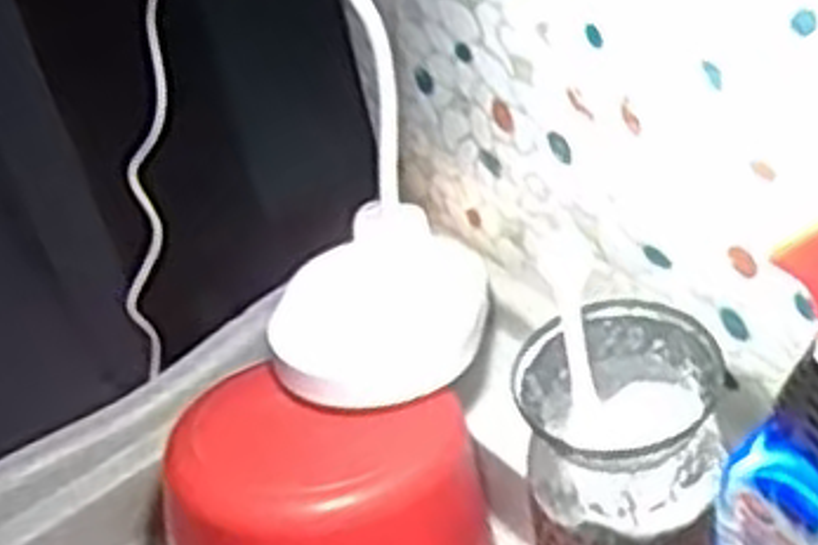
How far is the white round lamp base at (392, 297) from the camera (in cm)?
83.4
